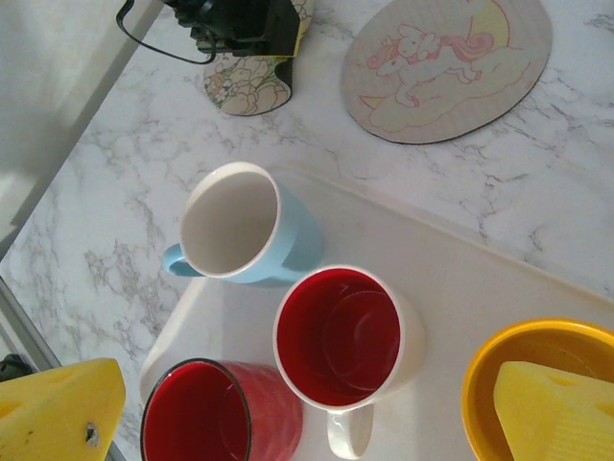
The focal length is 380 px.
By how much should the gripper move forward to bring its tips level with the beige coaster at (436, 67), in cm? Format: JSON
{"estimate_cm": 30.3}

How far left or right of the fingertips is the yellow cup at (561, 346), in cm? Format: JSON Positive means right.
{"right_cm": 15.5}

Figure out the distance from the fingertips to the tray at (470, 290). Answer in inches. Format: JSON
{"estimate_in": 8.4}

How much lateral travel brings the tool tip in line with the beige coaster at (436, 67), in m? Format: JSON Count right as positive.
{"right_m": 0.113}

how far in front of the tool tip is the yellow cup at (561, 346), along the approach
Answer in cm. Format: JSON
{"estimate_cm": 11.3}

